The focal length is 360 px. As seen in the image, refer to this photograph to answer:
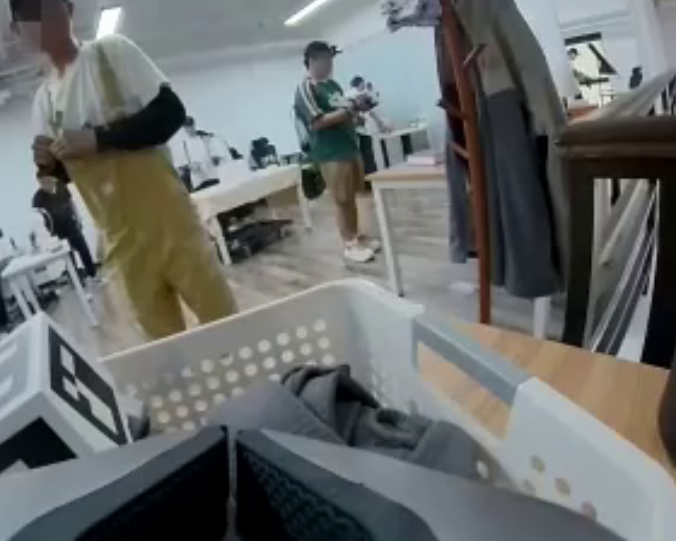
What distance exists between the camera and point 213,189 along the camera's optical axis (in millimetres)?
3427

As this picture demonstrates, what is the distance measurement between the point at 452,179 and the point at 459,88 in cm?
24.4

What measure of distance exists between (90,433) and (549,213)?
968mm

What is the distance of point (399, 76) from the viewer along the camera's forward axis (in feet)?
16.05

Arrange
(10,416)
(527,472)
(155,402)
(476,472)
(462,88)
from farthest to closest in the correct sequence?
(462,88) > (155,402) > (476,472) > (527,472) > (10,416)

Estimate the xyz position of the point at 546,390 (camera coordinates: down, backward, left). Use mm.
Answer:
(50, -151, -90)

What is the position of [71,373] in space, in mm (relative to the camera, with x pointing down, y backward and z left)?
(45, -120, 106)

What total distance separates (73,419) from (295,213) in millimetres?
4257

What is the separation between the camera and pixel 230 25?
447.1 centimetres

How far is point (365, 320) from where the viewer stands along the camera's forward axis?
0.28 meters

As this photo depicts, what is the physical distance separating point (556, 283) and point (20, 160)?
529.2 centimetres

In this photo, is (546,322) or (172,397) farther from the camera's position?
(546,322)

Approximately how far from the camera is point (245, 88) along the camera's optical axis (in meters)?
4.74

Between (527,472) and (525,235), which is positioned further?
(525,235)

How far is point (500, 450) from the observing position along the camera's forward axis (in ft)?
0.55

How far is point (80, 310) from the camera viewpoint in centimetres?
297.6

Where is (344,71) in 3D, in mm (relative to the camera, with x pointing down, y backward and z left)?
(-3077, -5320, -213)

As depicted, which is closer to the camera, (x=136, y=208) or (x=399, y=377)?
(x=399, y=377)

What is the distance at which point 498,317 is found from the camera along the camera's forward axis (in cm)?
181.7

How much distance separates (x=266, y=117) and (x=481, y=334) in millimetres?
5138

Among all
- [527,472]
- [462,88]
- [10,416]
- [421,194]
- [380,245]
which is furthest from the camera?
[421,194]

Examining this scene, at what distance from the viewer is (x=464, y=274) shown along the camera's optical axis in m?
2.37

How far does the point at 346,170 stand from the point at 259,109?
2.97m
